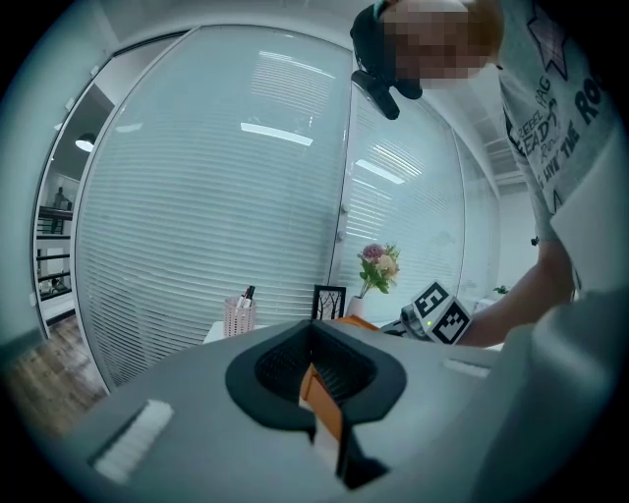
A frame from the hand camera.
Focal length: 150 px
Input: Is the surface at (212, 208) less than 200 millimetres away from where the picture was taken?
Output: no
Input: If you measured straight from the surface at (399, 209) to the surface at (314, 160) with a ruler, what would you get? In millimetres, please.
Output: Around 436 millimetres.
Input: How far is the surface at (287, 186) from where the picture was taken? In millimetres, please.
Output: Estimated at 464 millimetres.
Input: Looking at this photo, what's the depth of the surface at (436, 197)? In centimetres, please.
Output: Its depth is about 72.7 centimetres.
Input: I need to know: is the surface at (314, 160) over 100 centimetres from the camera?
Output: no
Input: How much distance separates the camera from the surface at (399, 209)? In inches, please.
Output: Roughly 24.5 inches.
